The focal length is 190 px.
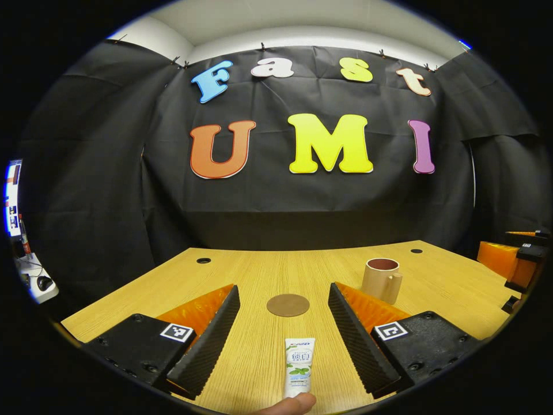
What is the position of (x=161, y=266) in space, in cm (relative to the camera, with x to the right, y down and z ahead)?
(-40.4, 22.8, 52.2)

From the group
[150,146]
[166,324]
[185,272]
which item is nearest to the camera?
[166,324]

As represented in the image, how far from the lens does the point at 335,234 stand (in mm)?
701

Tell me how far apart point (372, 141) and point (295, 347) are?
0.84 m

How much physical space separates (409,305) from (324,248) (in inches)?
17.93

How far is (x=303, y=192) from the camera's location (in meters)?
0.70

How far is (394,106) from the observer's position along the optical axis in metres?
0.65

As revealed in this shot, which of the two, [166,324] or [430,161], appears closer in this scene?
[166,324]

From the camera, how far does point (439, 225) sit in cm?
63.8

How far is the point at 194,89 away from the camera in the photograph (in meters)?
0.70

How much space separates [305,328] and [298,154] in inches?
25.65

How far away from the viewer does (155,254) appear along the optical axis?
0.67m

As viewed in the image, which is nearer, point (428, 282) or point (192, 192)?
point (428, 282)

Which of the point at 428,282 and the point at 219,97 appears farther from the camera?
the point at 219,97

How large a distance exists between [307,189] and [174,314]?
0.66 meters

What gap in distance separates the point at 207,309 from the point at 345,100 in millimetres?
938

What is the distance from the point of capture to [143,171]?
2.121 ft

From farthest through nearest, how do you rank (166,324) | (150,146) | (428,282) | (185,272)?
(150,146)
(185,272)
(428,282)
(166,324)

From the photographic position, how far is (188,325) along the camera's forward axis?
0.08 m

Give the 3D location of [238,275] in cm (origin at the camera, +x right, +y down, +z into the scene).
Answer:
(-11.3, 22.6, 50.3)

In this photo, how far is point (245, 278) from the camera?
1.599 ft

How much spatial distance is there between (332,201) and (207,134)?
0.61 m

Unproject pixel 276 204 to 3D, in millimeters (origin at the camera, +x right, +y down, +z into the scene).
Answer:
(1, -11, 696)
